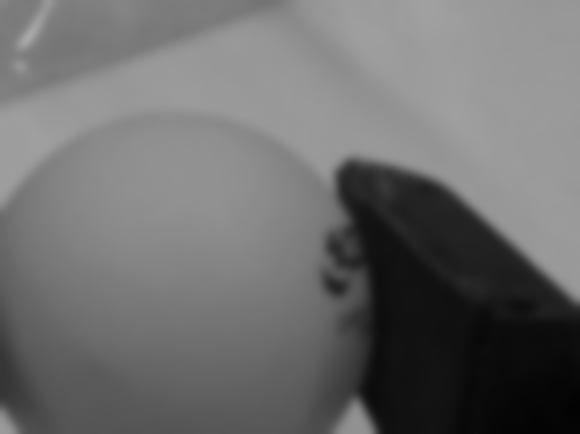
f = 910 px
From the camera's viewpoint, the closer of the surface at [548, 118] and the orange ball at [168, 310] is the orange ball at [168, 310].
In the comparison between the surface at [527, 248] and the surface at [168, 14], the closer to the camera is the surface at [527, 248].
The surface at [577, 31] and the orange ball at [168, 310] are 0.295 m apart.
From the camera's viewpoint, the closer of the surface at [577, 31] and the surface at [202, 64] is the surface at [202, 64].
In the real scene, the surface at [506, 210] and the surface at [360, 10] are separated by 0.093 m, point to point.
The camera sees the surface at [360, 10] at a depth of 0.320 m.
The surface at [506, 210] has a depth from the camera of 0.269 m.
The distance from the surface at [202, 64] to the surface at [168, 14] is 0.027 m.
